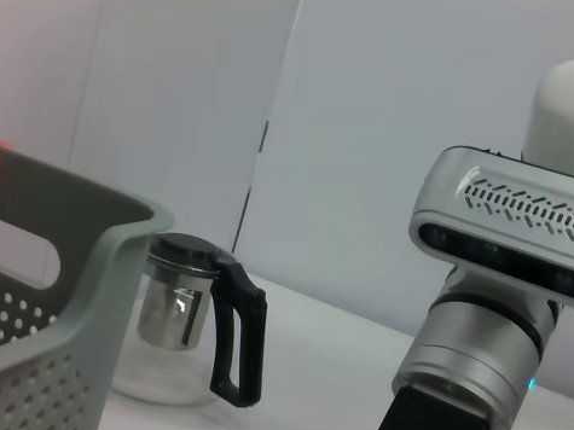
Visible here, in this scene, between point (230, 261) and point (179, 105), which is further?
point (179, 105)

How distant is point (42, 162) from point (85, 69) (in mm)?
281

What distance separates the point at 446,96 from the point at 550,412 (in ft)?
1.27

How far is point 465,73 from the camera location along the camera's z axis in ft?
2.92

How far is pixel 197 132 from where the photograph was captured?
83.6cm

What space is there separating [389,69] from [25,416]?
729 mm

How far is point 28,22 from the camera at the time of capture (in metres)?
0.56

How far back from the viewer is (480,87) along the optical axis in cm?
88.6

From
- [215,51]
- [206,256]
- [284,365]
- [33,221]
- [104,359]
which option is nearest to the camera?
[104,359]

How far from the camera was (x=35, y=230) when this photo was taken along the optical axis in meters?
0.38

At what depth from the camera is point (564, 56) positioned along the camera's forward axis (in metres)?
0.85

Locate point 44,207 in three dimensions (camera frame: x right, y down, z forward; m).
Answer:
(-0.122, -0.004, 0.373)

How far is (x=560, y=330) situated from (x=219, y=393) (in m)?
0.50

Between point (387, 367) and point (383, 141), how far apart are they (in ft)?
0.98

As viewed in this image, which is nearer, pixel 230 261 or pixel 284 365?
pixel 230 261

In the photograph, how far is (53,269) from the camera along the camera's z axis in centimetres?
67.5

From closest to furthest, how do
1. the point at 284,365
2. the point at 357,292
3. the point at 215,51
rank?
the point at 284,365 < the point at 215,51 < the point at 357,292

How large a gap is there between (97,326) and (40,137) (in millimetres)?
351

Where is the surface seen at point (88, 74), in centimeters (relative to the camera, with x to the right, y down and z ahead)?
(-16.9, -12.0, 64.0)

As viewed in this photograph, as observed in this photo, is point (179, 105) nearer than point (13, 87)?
No

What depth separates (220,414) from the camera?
57.5 centimetres

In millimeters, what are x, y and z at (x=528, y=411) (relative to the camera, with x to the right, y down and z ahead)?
(255, 207, 768)

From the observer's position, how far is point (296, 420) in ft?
1.96
